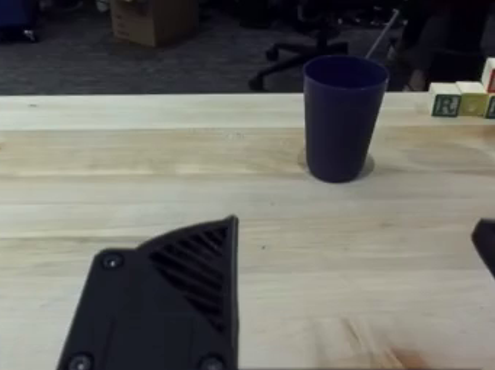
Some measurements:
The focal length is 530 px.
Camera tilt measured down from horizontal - 37 deg
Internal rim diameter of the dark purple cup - 6.9 centimetres
